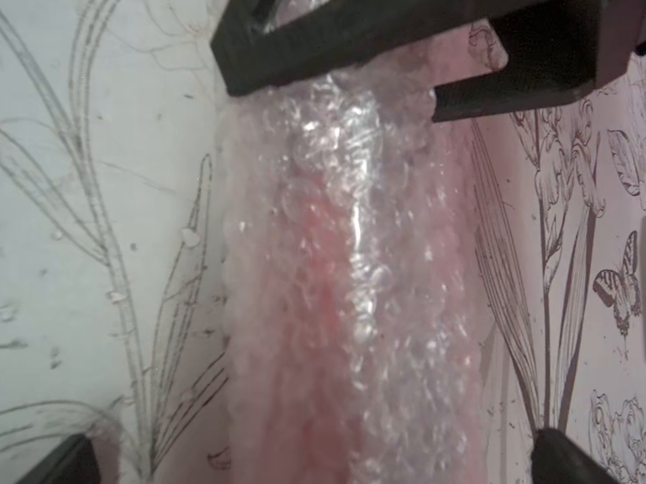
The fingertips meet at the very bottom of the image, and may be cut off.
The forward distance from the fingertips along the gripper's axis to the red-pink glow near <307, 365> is 1.3 cm.
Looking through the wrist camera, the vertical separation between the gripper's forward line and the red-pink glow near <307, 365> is 1.2 cm up.
